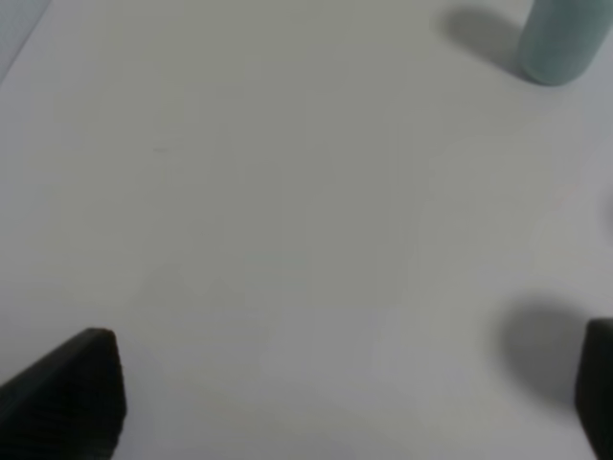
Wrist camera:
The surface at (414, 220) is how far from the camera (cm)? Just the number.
33.1

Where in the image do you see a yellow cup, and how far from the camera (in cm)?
not in frame

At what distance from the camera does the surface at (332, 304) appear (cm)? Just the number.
31.0

